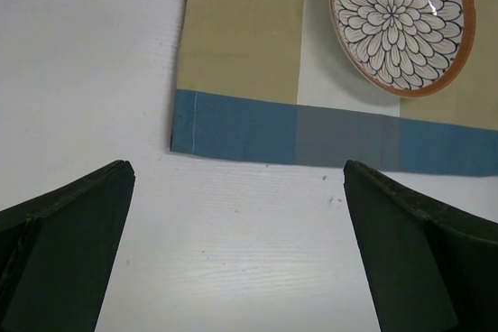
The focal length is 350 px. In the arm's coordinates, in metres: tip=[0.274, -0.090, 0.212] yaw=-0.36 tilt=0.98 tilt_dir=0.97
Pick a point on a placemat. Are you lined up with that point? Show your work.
Placemat: pixel (270, 92)
Spot straight below the gripper: (177, 157)
Gap right in the picture ≈ 0.094 m
Gap up in the picture ≈ 0.065 m
Picture right, in the arm's axes = (cos(yaw), sin(yaw)) = (cos(-0.36), sin(-0.36)) = (0.936, -0.352)
Picture up, in the arm's axes = (-sin(yaw), cos(yaw)) = (0.352, 0.936)
Move = gap right * picture right + gap up * picture up = 0.094 * (0.936, -0.352) + 0.065 * (0.352, 0.936) = (0.111, 0.028) m
New position = tip + move = (0.274, -0.090) + (0.111, 0.028) = (0.385, -0.062) m
Distance to move = sqrt(0.111^2 + 0.028^2) = 0.114 m
Lined up (within 0.02 m)? 0.114 >= 0.02, so no
